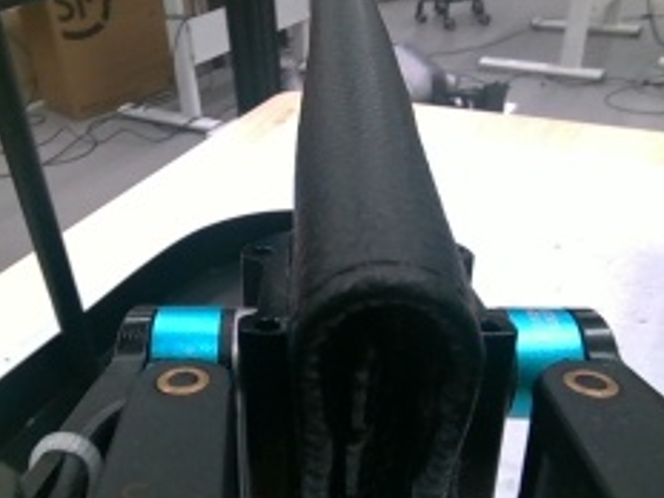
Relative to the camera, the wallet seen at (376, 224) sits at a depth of 7.7 cm.
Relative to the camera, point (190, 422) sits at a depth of 6.5 cm.
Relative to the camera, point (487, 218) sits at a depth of 40.8 cm.
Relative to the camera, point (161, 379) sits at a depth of 7.3 cm.
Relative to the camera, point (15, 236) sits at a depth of 165.0 cm.
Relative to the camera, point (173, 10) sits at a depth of 199.0 cm.
